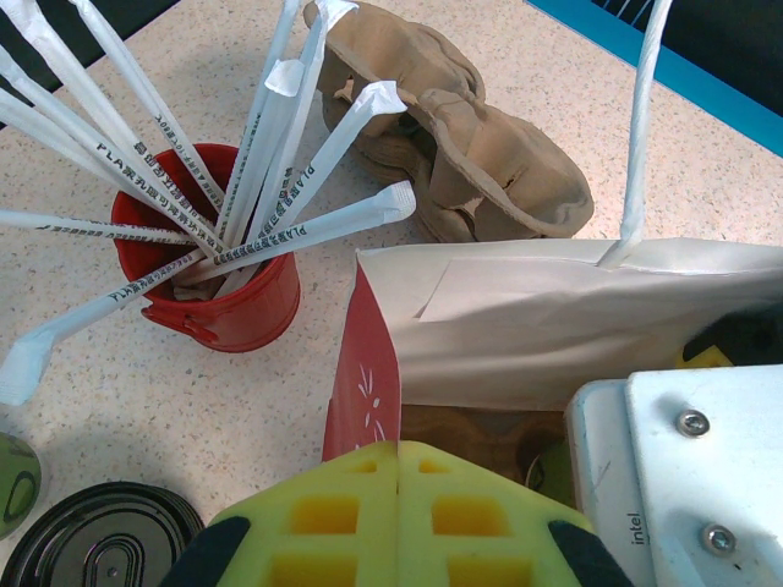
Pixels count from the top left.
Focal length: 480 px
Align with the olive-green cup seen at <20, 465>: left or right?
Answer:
Left, that's it.
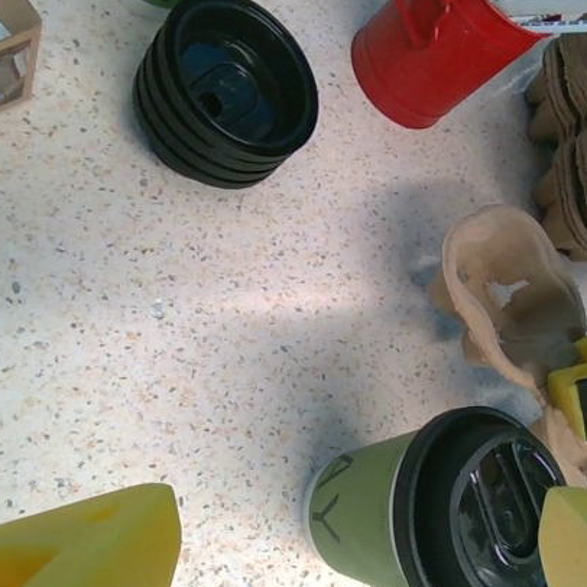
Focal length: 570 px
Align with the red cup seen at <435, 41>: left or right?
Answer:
Right, that's it.
